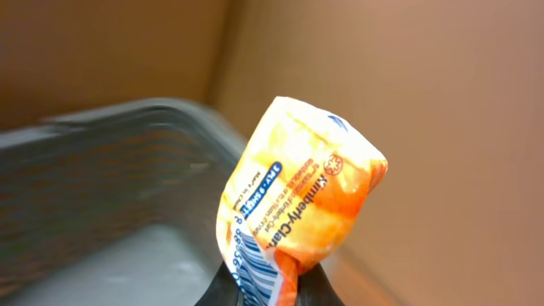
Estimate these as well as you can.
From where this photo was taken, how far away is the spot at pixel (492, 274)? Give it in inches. 18 inches
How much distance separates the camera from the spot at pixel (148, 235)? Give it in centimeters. 49 centimeters
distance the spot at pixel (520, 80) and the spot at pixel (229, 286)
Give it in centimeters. 46 centimeters
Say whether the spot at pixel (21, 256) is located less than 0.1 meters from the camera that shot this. no
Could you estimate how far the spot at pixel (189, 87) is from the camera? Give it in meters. 0.57 meters
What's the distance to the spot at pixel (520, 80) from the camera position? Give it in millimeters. 356 millimeters
